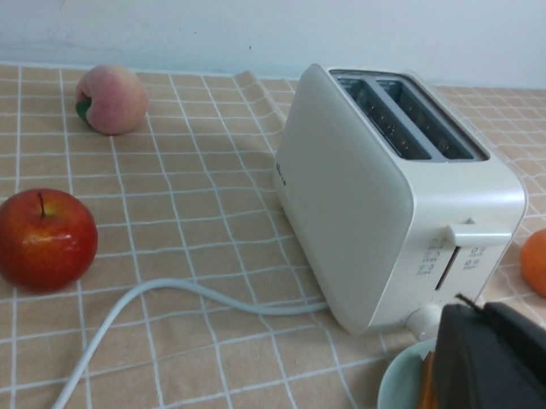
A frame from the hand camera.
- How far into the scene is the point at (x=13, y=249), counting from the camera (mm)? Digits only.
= 379
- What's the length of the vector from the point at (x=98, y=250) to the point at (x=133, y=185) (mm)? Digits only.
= 101
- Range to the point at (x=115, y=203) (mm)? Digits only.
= 522
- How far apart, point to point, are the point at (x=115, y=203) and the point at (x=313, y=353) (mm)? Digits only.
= 249
